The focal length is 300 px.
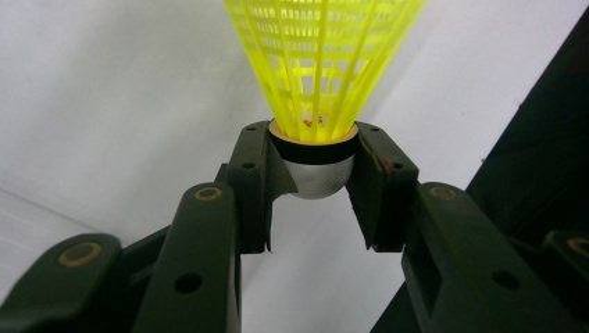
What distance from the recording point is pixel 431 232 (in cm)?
6.8

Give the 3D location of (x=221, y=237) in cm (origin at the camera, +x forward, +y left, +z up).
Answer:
(6.1, 1.5, -1.4)

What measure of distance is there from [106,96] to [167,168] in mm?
38

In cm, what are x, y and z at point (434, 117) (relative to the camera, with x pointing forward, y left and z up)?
(15.7, -7.3, 2.6)

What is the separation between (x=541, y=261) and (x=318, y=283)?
0.374 feet

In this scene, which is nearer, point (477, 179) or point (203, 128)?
point (203, 128)

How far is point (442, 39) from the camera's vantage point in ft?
0.491

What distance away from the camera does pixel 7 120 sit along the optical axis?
0.117 meters

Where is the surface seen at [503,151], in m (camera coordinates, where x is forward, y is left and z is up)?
(0.235, -0.164, 0.012)

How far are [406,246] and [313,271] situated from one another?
8.3 centimetres

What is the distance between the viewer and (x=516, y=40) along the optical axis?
0.522 feet

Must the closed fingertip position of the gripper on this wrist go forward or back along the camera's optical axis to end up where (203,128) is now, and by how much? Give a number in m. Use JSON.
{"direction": "forward", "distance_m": 0.026}

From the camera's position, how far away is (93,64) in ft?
0.392

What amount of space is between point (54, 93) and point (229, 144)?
71mm

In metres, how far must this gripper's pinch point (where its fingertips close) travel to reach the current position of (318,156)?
0.014

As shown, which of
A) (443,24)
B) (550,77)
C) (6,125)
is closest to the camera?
(6,125)

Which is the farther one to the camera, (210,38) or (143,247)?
(210,38)

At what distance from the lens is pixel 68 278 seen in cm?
4.9

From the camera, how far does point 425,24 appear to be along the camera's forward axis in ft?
0.479

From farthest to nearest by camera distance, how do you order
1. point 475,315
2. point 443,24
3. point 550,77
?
point 550,77 → point 443,24 → point 475,315

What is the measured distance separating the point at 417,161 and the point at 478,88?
0.051 m

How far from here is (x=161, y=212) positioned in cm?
13.7

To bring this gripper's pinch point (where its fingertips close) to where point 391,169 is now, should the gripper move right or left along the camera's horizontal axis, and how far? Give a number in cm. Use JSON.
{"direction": "right", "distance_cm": 2.1}

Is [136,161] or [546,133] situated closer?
[136,161]

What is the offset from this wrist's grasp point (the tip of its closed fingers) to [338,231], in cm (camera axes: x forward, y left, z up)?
(5.0, -1.8, -3.8)

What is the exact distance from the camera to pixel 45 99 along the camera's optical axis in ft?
0.387
